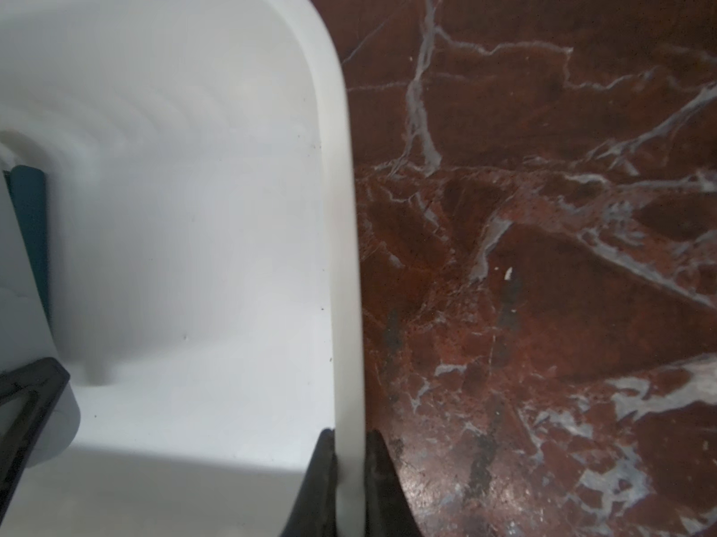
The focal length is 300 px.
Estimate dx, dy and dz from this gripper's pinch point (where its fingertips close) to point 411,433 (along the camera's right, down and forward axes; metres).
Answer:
(0.028, 0.025, 0.054)

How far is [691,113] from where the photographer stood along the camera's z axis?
0.408ft

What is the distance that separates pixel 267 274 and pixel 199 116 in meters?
0.079

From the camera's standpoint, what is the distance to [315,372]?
15.3 centimetres

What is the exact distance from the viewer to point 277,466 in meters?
0.157

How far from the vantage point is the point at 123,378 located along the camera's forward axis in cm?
17.3

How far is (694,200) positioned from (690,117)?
3.1cm

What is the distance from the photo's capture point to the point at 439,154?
0.469ft

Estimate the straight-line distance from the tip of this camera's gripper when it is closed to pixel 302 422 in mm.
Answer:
69

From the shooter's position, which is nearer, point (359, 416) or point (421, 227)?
point (359, 416)

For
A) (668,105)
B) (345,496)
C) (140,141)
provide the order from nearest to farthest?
(345,496) < (668,105) < (140,141)

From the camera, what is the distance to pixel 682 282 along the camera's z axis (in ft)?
0.414

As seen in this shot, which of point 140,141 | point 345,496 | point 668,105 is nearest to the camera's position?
point 345,496

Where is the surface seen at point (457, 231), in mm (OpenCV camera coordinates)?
(46, -16, 142)

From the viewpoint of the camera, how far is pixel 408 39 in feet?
0.474

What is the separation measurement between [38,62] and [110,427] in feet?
0.579

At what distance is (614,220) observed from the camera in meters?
0.130

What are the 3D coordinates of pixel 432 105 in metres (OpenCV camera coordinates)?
(0.034, -0.071, 0.143)

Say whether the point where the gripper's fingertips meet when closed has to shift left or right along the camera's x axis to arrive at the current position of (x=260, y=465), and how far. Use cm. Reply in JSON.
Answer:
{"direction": "left", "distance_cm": 5.0}

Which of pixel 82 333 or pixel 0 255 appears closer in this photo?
pixel 0 255

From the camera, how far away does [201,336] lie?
0.163 m

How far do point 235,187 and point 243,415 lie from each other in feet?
0.372

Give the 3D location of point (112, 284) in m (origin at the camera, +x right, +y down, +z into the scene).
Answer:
(-0.144, 0.009, 0.172)

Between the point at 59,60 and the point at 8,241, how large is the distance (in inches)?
3.60

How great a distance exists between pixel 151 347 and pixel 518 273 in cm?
19.7

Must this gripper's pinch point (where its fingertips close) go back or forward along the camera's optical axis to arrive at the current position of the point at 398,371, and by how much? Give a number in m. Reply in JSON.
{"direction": "forward", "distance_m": 0.054}

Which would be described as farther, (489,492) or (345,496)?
(489,492)
